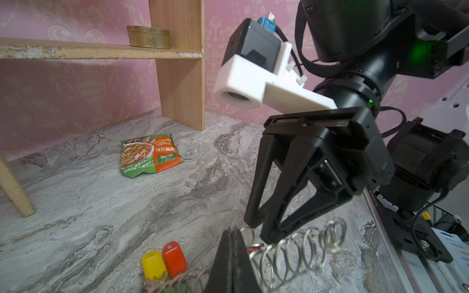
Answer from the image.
In the camera frame (x right, y down, z forward), what are the coordinates of the red-tagged key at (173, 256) if the origin is placed at the point where the gripper's fingertips meet? Use cm.
[-7.3, 8.3, 11.3]

Give the vector from the gripper fingertips to the yellow tag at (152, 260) in cm, in the camera frame with x right, y down, z forward.
[-9.8, 8.4, 10.9]

